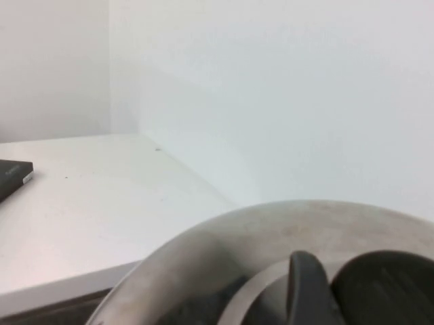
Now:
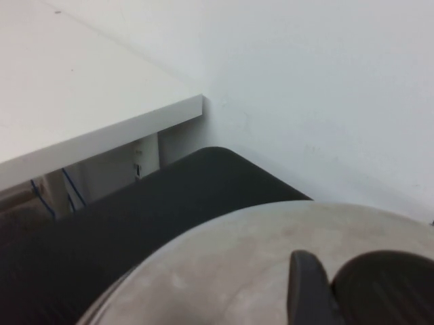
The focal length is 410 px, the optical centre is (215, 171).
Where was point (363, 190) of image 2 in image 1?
out of view
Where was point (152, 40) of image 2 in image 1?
[222, 184]
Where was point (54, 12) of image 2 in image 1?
[155, 149]
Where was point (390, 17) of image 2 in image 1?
[394, 202]
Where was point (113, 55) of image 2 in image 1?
[191, 189]
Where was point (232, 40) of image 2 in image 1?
[281, 196]
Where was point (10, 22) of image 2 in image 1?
[118, 154]
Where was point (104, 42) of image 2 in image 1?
[186, 177]
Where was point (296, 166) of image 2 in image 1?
hidden
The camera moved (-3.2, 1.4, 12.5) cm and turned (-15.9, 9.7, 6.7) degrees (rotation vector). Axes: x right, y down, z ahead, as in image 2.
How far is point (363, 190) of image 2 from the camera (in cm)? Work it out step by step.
Same point in image 1: out of view, so can't triangulate
Depth by eye ~ 42.1 cm
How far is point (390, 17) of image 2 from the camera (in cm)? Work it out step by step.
Same point in image 1: (394, 202)
Lens distortion: small
Without the rotation = (394, 202) rotated by (15.9, -9.7, -6.7) degrees = (315, 72)
Shift in x = 315 - 390 = -75 px
Pixels from centre = 315 - 215 = 100 px
Depth = (focal length * move right - pixels from centre * move ahead) / shift = (410 * (-3.2) - 100 * 12.5) / (-75) = (-1312 - 1250) / (-75) = -2562 / (-75) = 34.2 cm
